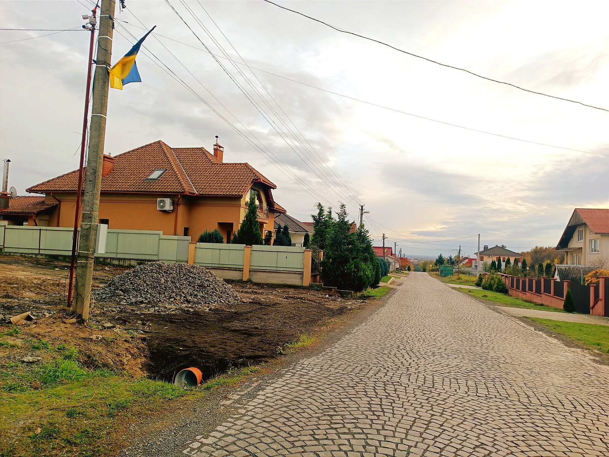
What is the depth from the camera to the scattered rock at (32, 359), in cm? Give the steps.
Edge pixels: (20, 359), (41, 359)
Actual span across the line of sight ≈ 26.5 cm
Span in pixels = 41 - 20 = 21 px
Focal length ≈ 410 px
Depth = focal length × actual span / span in pixels = 410 × 26.5 / 21 = 517.4 cm
